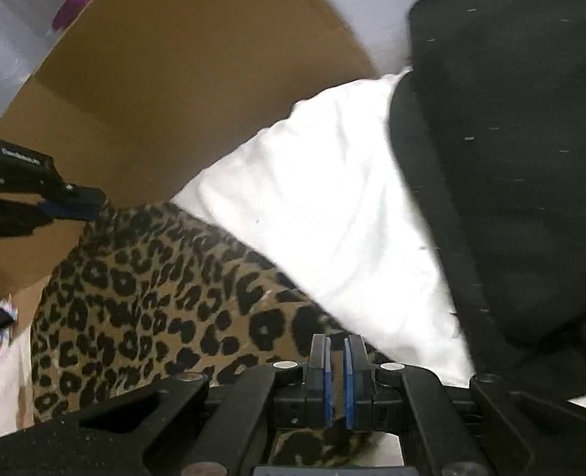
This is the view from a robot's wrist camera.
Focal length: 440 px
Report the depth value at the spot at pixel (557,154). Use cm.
Somewhere near 16.6 centimeters.
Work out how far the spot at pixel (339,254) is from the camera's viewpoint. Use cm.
It's about 25.4 centimeters away.
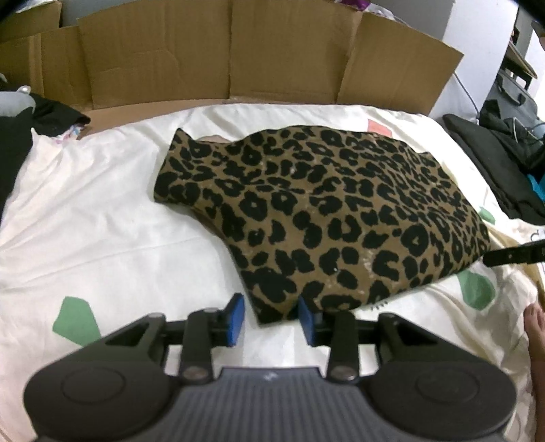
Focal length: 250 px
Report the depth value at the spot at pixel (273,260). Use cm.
Somewhere near 17.6 centimeters.
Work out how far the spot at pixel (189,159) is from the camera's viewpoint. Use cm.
It's about 23.6 centimeters away.
